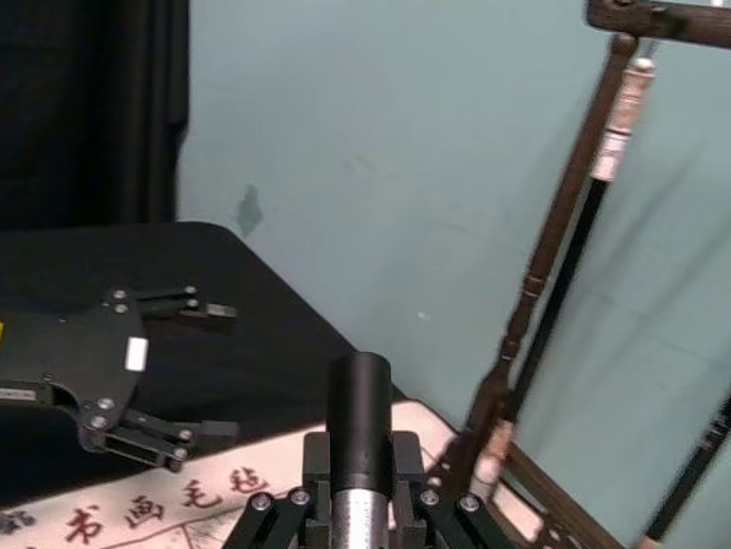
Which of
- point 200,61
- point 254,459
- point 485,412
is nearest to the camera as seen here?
point 485,412

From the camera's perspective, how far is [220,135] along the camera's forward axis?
804mm

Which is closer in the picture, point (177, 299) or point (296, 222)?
point (177, 299)

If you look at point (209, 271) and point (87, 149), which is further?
point (87, 149)

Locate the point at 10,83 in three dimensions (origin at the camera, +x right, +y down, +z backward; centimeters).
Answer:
(-48.3, -26.1, -74.3)

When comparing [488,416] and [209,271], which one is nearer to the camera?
[488,416]

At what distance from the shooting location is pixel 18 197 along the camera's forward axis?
80.5 cm

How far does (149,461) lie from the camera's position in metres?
0.28

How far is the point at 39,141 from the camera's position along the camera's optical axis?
31.40 inches

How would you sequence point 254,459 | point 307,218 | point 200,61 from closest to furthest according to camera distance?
1. point 254,459
2. point 307,218
3. point 200,61

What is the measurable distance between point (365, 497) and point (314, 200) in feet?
1.68

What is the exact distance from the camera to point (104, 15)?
803mm

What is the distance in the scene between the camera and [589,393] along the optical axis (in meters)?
0.40

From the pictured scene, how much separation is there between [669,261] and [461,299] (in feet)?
0.56

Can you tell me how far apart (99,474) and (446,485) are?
236mm

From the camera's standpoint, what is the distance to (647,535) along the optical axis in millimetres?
255

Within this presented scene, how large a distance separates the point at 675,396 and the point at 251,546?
1.029 feet

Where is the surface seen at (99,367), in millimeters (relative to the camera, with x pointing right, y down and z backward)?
(-140, 49, -292)

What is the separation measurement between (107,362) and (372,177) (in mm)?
332

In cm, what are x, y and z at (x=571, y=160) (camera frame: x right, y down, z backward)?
(9.9, -5.5, -28.0)

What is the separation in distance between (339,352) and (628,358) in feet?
0.91

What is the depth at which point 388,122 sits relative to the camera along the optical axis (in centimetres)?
53.6

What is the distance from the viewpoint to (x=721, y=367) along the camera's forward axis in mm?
335
